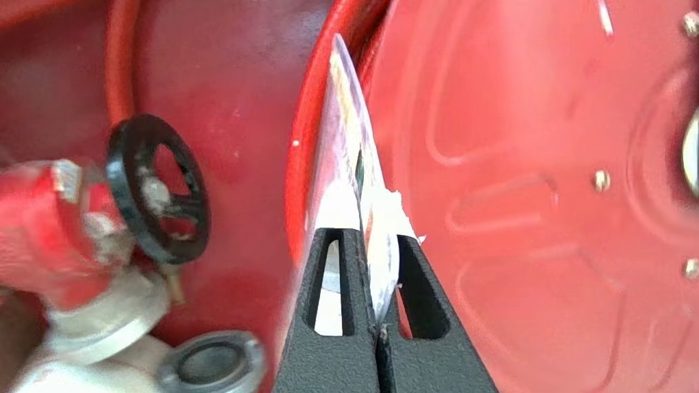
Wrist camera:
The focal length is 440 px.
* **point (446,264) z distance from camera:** 10.8 in
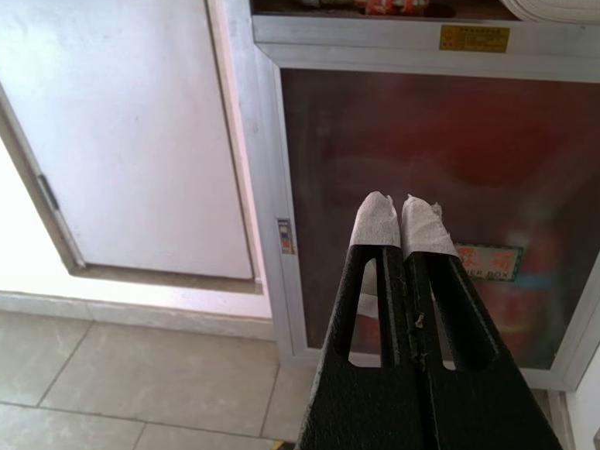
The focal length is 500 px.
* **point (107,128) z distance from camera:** 47.2 in
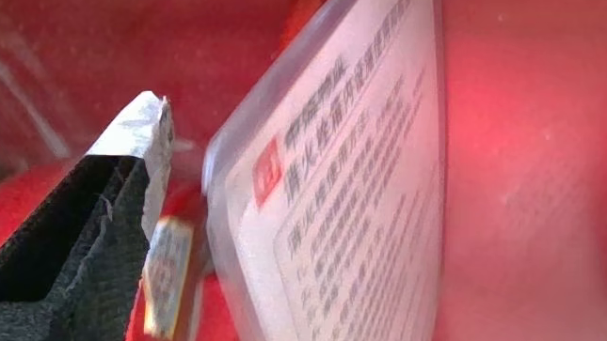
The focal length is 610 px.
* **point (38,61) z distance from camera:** 11.0 in
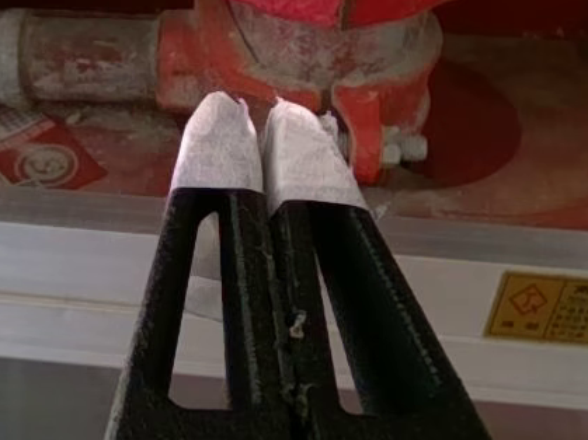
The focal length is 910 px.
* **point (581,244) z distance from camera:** 13.0 in
